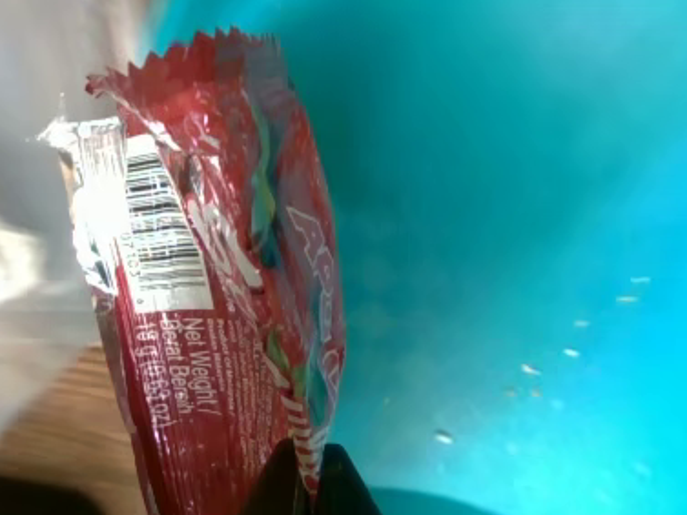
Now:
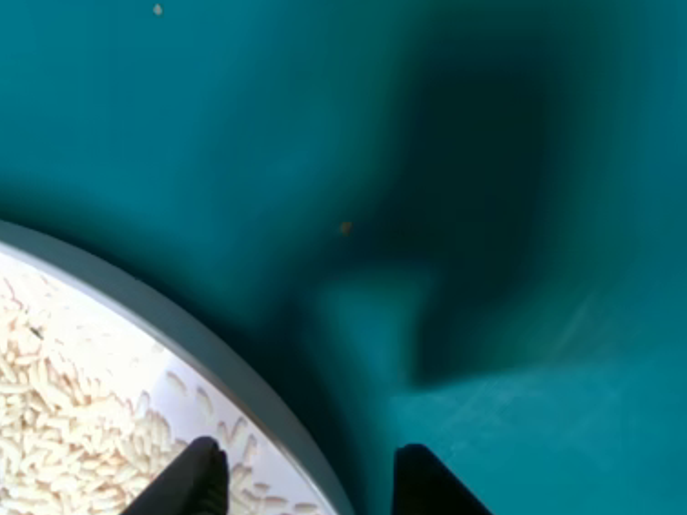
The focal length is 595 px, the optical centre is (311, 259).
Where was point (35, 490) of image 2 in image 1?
out of view
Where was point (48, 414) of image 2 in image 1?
out of view
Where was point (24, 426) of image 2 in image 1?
out of view
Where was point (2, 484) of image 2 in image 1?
out of view
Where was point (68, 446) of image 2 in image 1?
out of view
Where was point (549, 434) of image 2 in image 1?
out of view
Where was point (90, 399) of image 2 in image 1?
out of view
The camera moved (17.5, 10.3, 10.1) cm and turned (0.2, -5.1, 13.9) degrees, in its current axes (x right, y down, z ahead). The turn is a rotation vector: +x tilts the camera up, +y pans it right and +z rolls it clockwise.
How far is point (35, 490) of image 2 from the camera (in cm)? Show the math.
Match in image 1: out of view, so can't triangulate
Estimated depth ≈ 12.7 cm
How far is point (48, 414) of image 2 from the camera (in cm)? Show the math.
Match in image 1: out of view, so can't triangulate
Estimated depth ≈ 11.9 cm
